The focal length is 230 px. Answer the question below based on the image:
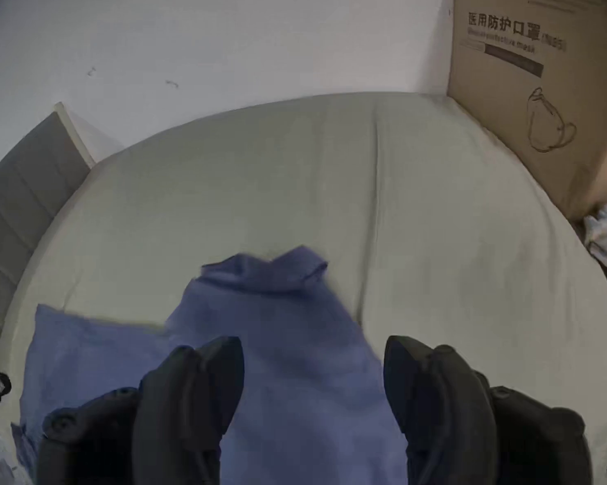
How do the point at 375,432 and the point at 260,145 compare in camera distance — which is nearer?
the point at 375,432

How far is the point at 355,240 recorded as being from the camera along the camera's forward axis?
263mm

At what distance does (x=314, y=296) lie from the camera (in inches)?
8.87

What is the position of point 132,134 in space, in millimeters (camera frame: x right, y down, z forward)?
(-695, -431, 706)

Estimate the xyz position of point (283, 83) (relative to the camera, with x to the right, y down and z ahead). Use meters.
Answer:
(-0.067, -0.495, 0.615)

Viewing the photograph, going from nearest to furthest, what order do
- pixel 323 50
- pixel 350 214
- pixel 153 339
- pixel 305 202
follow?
pixel 153 339 < pixel 350 214 < pixel 305 202 < pixel 323 50

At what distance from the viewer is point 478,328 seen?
0.174 metres

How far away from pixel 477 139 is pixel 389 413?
0.536m

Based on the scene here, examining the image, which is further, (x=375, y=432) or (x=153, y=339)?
(x=153, y=339)

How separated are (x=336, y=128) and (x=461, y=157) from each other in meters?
0.261

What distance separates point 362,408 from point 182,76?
91.2 cm

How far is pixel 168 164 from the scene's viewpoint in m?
0.491

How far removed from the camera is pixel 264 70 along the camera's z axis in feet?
1.898

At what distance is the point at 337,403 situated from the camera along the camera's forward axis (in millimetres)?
161

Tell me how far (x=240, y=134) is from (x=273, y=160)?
18.5 cm

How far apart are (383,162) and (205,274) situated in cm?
31.3

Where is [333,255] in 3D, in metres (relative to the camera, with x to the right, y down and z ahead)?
(0.033, 0.015, 0.254)

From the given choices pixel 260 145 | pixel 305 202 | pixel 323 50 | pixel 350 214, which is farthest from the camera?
pixel 323 50

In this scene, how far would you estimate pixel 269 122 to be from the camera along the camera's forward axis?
53.1 centimetres

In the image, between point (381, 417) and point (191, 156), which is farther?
point (191, 156)

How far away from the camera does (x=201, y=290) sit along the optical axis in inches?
9.55

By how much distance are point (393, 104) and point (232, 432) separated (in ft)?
2.368

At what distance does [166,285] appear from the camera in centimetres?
26.4
